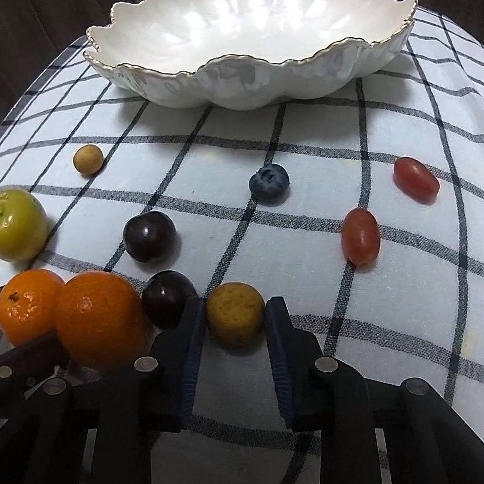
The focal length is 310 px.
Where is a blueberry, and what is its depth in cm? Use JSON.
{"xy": [269, 183], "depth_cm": 16.2}
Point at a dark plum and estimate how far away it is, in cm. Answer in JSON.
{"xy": [168, 297], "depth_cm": 12.6}
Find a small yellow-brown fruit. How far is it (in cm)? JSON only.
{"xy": [236, 316], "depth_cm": 11.5}
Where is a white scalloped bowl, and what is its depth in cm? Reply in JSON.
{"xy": [245, 79], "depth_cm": 15.0}
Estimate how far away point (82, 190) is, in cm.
20.2
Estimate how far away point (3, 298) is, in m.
0.120
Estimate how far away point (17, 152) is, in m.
0.248
